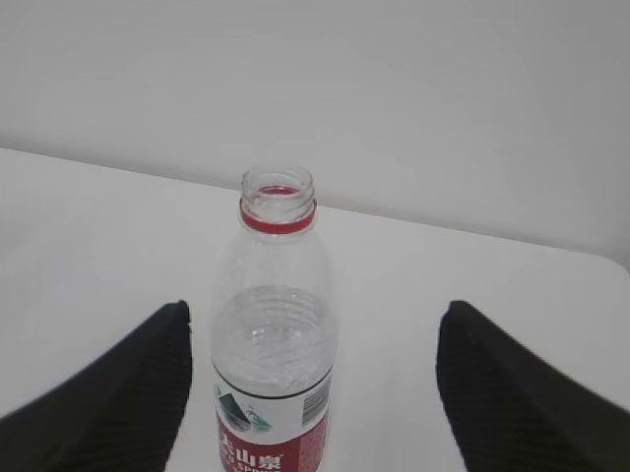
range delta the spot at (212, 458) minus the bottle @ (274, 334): 10 centimetres
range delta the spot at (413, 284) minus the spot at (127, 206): -8 centimetres
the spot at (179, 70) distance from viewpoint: 54 centimetres
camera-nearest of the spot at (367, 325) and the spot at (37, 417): the spot at (37, 417)
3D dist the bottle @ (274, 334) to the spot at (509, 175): 39 centimetres
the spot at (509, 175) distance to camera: 52 centimetres
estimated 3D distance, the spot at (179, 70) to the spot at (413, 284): 34 centimetres
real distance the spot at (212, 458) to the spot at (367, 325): 17 centimetres
